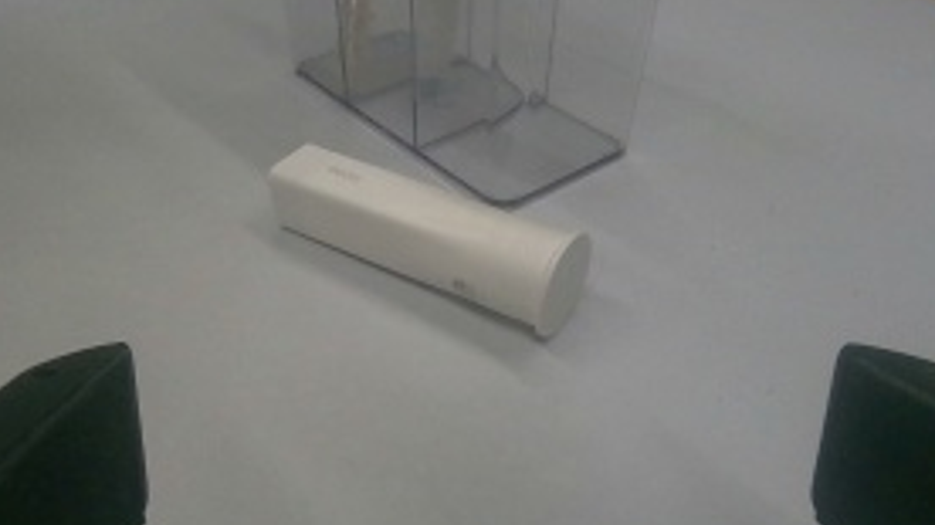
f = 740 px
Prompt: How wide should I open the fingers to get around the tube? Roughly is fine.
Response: 0.02 m

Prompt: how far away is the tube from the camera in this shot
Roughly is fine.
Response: 0.18 m

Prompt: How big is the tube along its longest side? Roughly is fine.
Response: 0.09 m

